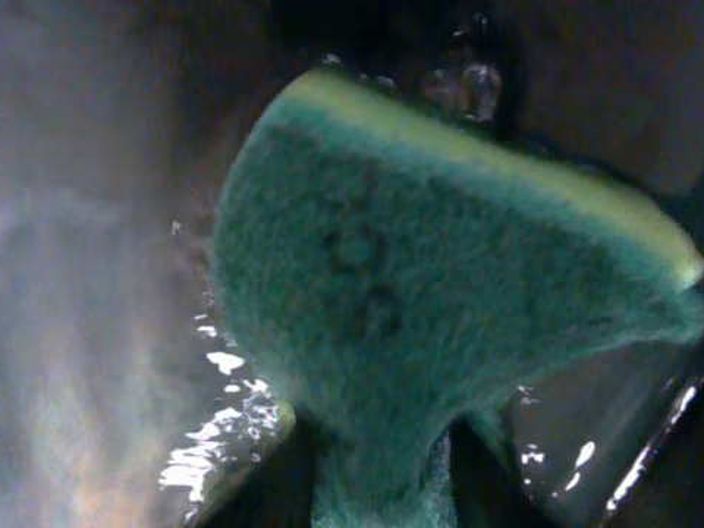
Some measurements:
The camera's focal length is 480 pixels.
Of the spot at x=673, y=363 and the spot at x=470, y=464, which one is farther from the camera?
The spot at x=673, y=363.
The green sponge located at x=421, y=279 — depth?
6.6 cm.
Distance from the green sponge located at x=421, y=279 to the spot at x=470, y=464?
2.9 cm.
